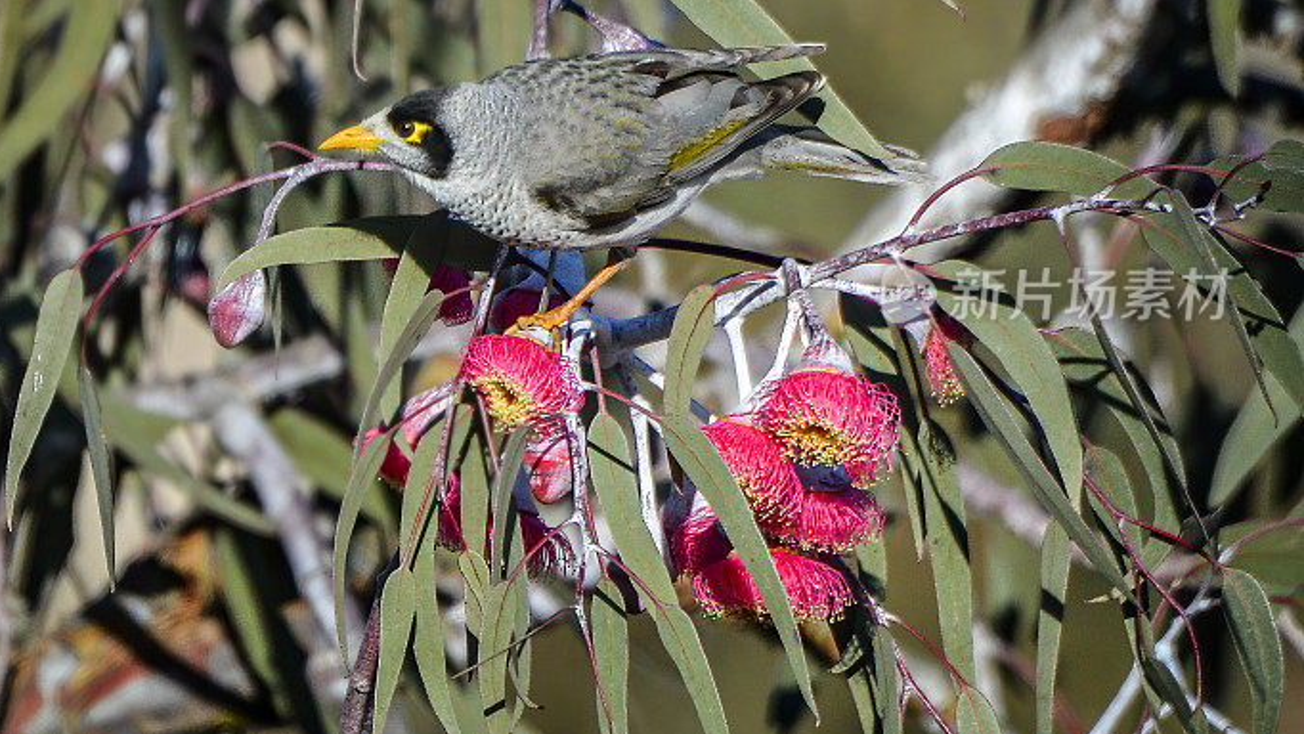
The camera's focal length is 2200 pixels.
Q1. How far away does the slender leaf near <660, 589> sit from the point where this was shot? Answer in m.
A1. 0.822 meters or so.

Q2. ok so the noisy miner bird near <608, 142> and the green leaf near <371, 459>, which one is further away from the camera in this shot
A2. That would be the noisy miner bird.

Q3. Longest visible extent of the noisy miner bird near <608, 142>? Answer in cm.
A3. I'd guess 26.3 centimeters.

